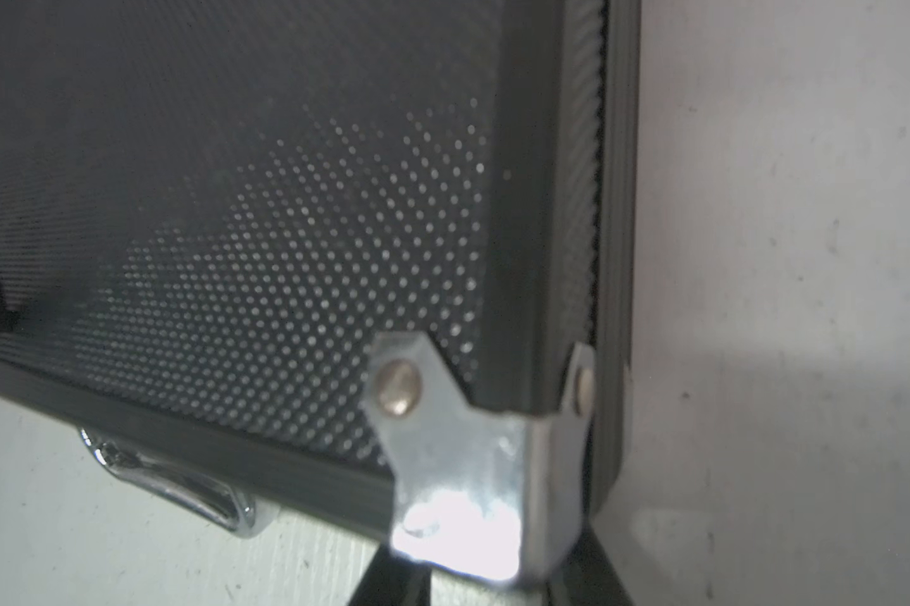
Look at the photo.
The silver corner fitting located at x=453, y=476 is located 0.050 m from the end effector's fingertips.
